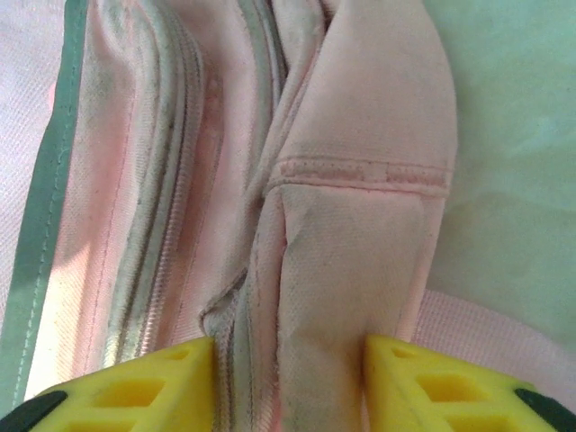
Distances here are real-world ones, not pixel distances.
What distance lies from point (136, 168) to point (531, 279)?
12.3 cm

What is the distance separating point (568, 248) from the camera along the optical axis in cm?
9.4

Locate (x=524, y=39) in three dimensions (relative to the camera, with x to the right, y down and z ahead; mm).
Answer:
(67, -51, 99)

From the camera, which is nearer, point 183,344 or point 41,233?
point 183,344

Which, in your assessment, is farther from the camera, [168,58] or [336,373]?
[168,58]

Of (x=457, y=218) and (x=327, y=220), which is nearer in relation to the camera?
(x=327, y=220)

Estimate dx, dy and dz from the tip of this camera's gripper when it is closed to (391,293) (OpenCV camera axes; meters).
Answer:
(0.027, -0.016, 0.000)

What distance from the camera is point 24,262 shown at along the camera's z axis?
0.12m

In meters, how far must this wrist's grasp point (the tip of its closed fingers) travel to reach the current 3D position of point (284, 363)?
0.005

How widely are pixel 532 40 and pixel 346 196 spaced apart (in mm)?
70

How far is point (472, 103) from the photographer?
0.353 ft

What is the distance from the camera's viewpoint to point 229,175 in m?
0.11

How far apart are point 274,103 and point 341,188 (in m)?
0.04

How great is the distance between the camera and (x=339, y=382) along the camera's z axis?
0.09 m

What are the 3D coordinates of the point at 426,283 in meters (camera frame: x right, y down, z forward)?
(0.044, 0.020, 0.112)

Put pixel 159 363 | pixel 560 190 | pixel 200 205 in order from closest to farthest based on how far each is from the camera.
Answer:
pixel 159 363 < pixel 560 190 < pixel 200 205

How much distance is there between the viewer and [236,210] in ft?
0.35

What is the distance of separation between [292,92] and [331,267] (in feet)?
0.16

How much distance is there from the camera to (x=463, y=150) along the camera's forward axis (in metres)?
0.11

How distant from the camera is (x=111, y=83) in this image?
12.0cm

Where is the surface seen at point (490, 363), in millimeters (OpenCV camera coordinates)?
(60, 43, 105)

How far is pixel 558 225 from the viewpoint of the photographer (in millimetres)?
95

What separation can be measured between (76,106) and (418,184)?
0.377 ft

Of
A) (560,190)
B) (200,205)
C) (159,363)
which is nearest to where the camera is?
(159,363)

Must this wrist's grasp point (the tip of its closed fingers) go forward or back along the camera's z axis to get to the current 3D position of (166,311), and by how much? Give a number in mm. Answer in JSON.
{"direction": "forward", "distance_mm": 22}

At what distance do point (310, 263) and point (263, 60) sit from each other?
64 mm

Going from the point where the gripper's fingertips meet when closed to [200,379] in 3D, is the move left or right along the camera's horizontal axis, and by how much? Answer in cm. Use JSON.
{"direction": "left", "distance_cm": 2.0}
